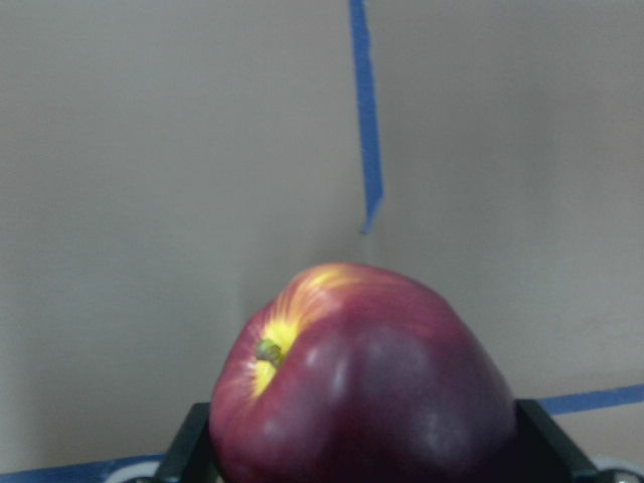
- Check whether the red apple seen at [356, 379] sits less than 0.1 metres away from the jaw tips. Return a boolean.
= true
